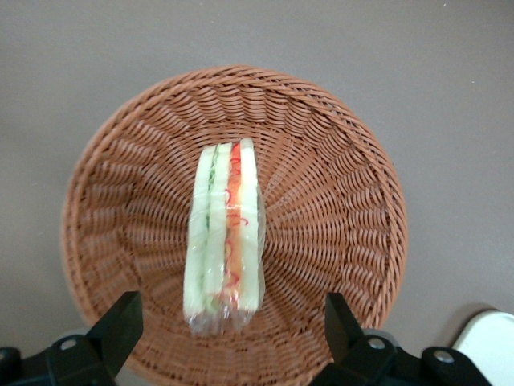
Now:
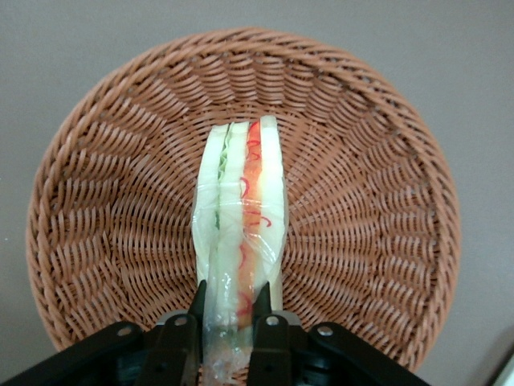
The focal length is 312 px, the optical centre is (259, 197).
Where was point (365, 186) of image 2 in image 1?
[335, 189]
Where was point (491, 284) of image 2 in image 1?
[444, 270]
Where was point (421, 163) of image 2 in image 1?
[374, 171]
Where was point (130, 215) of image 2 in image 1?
[142, 213]
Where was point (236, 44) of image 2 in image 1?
[226, 78]
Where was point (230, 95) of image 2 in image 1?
[222, 115]
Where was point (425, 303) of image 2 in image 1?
[380, 283]
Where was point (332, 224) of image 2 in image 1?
[307, 220]
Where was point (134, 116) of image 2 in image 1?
[145, 133]
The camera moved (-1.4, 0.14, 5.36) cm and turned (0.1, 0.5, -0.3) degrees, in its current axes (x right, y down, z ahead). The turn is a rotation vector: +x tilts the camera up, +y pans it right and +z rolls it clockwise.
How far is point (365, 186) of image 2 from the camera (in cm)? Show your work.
Same point in image 1: (335, 189)
Lens distortion: small
Without the rotation = (335, 189) rotated by (-0.1, -0.5, 0.3) degrees = (332, 190)
Parallax in x = 332 - 365 = -33 px
Pixels from centre = 332 - 259 = 73 px
Depth = (focal length * move right - pixels from centre * move ahead) / parallax = (312 * (-1.4) - 73 * 5.36) / (-33) = (-436.8 - 391.28) / (-33) = -828.08 / (-33) = 25.1 cm
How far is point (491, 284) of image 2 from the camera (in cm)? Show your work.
Same point in image 1: (444, 270)
Lens distortion: small
Without the rotation = (444, 270) rotated by (-0.1, -0.5, 0.3) degrees = (440, 271)
Parallax in x = 440 - 491 = -51 px
Pixels from centre = 440 - 259 = 181 px
Depth = (focal length * move right - pixels from centre * move ahead) / parallax = (312 * (-1.4) - 181 * 5.36) / (-51) = (-436.8 - 970.16) / (-51) = -1406.96 / (-51) = 27.6 cm
